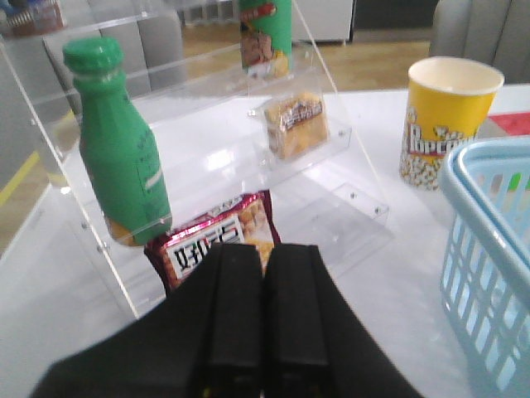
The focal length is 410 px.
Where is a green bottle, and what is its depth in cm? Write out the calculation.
Position in the image: (117, 150)
Opposite edges: (82, 38), (149, 239)
Span in pixels = sqrt((149 - 82)**2 + (239 - 38)**2) = 212 px
Actual span ~ 19.0 cm
Depth = focal length * actual span / span in pixels = 410 * 19.0 / 212 = 36.7 cm
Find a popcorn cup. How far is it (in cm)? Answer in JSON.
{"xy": [447, 116], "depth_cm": 53.8}
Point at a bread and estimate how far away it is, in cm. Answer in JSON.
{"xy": [297, 123], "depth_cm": 49.1}
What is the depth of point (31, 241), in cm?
57.1
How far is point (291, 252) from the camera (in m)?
0.108
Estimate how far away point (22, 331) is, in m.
0.461
